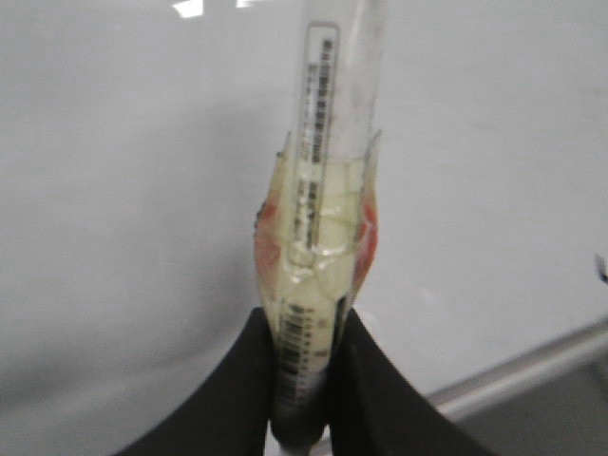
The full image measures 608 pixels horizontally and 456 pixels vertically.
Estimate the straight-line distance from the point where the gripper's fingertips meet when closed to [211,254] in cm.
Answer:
5.7

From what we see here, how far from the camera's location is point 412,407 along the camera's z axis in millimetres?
74

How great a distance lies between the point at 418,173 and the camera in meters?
0.184

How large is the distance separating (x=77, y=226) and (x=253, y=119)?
2.56 inches

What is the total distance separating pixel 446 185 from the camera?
0.623 feet

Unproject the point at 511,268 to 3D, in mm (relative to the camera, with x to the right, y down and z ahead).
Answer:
(96, 28, 218)

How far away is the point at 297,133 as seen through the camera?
85mm

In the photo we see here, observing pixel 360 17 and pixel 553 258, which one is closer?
pixel 360 17

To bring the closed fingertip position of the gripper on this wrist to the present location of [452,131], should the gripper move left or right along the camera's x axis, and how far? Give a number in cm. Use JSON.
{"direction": "right", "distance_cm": 5.8}

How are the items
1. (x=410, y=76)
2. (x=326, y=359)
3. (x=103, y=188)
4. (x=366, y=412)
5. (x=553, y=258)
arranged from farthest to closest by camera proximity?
(x=553, y=258) → (x=410, y=76) → (x=103, y=188) → (x=326, y=359) → (x=366, y=412)

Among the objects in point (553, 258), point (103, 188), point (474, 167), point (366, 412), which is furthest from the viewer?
point (553, 258)

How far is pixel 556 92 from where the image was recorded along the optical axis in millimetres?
190

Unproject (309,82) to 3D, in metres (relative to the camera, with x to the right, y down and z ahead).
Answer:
(0.001, -0.022, 0.080)

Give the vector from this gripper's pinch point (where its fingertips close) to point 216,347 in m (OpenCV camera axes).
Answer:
(-0.033, 0.019, 0.060)

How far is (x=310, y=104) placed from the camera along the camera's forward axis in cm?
8.1

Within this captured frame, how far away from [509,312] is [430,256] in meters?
0.061

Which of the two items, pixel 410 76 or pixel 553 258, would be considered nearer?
pixel 410 76

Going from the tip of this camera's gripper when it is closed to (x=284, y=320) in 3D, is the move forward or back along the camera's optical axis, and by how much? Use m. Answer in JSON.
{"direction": "back", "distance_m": 0.023}

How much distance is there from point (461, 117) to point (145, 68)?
0.378 ft

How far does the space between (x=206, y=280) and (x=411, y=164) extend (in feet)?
0.290

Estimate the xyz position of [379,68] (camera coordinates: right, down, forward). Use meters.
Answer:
(0.026, -0.049, 0.164)

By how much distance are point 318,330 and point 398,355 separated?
0.138 m

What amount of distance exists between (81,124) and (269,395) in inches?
3.85

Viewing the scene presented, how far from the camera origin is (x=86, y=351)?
164mm

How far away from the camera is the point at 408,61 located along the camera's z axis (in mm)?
167

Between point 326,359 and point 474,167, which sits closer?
point 326,359

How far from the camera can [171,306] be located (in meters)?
0.165
